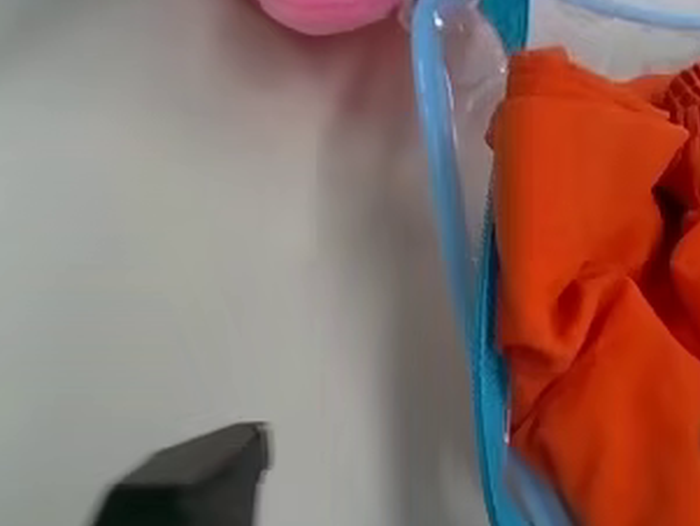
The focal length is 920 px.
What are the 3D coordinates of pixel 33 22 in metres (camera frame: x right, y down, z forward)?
(-0.076, -0.057, 0.238)

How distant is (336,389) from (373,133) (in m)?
0.076

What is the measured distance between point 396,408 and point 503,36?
0.095m

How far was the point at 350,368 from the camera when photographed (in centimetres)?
18.0

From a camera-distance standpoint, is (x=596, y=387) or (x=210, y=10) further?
(x=210, y=10)

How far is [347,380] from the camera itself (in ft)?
0.583

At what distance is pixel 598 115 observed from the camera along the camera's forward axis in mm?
172

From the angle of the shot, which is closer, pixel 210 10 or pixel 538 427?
pixel 538 427

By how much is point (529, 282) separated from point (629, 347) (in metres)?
0.022

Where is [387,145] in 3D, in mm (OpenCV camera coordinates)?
(9, -28, 226)

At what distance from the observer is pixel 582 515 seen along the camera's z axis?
15.0 cm

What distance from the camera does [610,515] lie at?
14.8 centimetres

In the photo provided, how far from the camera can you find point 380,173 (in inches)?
8.66

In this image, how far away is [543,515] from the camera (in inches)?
6.12

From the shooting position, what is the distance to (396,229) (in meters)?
0.208

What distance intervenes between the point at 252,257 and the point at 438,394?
0.050m

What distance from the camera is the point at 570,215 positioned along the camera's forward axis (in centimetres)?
16.5

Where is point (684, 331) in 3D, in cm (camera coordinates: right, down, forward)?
(6.4, 1.3, 17.0)

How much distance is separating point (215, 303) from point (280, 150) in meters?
0.049
